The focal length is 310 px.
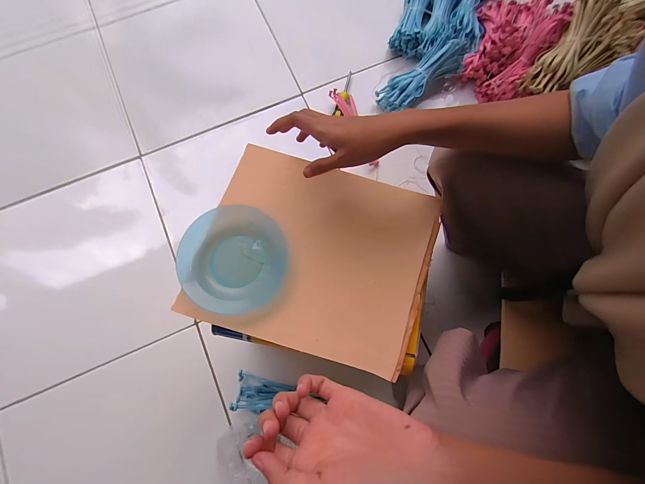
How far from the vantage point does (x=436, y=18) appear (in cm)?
69.3

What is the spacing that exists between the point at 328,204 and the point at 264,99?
1.13 m

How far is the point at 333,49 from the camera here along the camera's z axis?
1226 millimetres

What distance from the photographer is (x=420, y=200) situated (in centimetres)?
40.3

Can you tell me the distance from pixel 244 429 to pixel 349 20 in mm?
1288

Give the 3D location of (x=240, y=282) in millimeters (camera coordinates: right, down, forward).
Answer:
(-102, 50, 379)

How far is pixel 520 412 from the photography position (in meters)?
0.26

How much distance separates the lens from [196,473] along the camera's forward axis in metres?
0.59

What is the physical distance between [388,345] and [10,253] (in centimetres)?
76.9

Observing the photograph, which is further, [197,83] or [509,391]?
[197,83]

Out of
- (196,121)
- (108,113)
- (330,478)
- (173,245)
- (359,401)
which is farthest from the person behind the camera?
(196,121)

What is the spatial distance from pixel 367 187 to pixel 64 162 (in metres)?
1.07

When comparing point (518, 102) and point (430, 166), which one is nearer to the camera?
point (518, 102)

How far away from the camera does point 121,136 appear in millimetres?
1004

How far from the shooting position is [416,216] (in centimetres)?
39.9

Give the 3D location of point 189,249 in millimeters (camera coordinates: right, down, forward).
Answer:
(-159, 9, 367)

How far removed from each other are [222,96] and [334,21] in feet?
1.85

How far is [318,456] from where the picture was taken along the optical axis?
8.21 inches

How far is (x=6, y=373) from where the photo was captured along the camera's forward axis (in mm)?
583

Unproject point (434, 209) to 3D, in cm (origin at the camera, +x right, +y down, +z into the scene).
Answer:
(14.5, -4.2, 39.8)

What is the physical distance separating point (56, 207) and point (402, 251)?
723 mm

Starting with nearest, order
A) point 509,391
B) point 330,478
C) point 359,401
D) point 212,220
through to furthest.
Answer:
point 330,478, point 359,401, point 509,391, point 212,220
